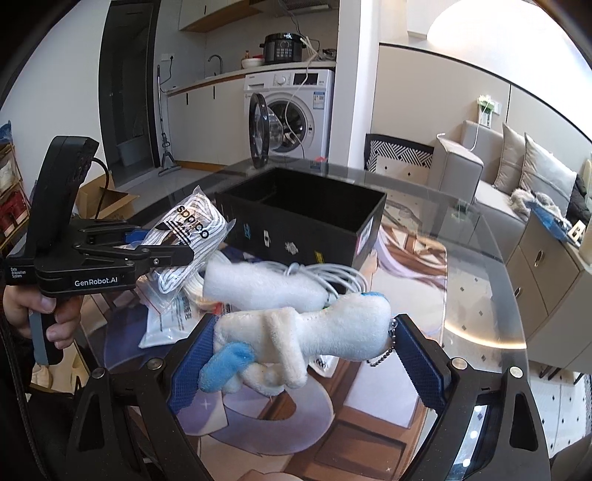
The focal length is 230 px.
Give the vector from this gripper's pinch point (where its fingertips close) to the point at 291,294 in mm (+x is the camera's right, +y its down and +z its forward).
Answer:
(-12, -9, 34)

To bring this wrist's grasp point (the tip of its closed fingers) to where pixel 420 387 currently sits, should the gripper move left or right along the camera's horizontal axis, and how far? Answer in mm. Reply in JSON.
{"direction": "right", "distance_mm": 44}

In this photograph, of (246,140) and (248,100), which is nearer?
(248,100)

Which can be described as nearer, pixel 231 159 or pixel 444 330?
pixel 444 330

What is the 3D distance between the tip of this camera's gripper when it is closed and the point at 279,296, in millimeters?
37

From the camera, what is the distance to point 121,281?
0.374 feet

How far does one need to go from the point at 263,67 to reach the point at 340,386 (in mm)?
1665

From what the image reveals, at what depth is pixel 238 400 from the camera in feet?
0.459

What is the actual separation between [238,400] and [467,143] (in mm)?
1715

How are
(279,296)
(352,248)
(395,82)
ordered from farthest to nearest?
1. (395,82)
2. (352,248)
3. (279,296)

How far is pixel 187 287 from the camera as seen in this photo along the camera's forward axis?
193mm

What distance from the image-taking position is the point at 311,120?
1.155 m

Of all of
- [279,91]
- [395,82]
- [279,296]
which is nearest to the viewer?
[279,296]

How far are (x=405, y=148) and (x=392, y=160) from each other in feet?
0.498

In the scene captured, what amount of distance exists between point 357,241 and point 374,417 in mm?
143

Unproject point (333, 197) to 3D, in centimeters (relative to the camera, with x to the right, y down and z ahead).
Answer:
(3.7, -8.0, 30.3)

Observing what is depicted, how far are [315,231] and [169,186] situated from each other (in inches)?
76.88

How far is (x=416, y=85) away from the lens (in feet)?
3.731

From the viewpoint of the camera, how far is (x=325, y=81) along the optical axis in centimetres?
97.7

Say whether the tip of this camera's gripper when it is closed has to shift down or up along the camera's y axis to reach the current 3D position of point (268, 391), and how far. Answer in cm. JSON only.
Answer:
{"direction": "down", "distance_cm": 2.4}

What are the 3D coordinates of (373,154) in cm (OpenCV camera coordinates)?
(51.8, -79.9, 159.4)

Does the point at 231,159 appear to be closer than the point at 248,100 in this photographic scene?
No

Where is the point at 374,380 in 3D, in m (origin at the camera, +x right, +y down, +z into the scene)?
(0.054, 0.099, 0.156)

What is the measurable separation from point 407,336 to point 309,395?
10.0 centimetres

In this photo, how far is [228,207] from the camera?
248 millimetres

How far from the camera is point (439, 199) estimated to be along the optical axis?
0.503 m

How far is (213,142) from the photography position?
65.57 inches
